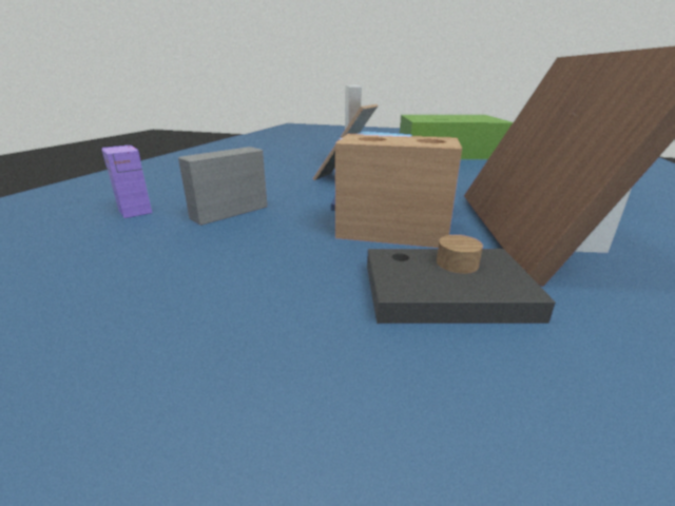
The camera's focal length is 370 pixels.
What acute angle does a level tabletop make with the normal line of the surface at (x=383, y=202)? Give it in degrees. about 0°
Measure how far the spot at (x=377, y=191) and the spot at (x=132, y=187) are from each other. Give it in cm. about 21.8 cm
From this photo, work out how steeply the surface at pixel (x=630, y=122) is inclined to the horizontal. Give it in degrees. about 65°
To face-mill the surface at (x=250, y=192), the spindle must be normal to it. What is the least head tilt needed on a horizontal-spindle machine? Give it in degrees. about 0°
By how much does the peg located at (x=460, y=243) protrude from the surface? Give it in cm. about 1.4 cm
